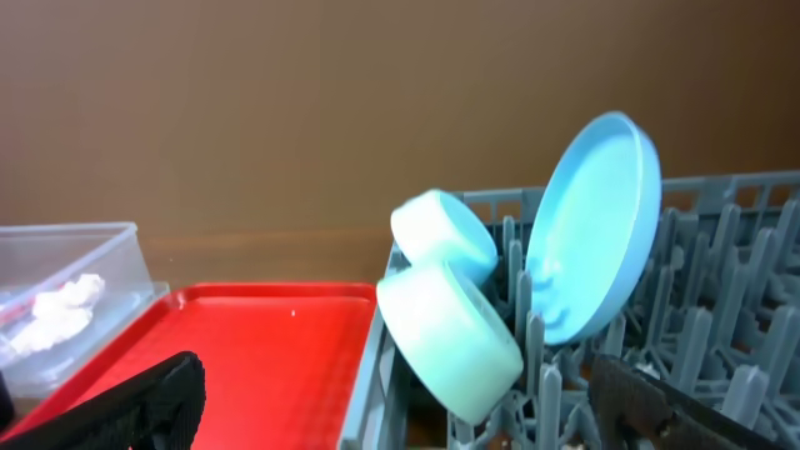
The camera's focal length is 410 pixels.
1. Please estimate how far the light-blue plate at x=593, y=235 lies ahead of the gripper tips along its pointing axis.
~24.4 cm
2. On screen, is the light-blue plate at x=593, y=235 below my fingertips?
No
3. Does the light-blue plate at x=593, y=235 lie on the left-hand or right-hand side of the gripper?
Right
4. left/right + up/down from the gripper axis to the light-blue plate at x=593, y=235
Right 16.9 cm, then down 8.3 cm
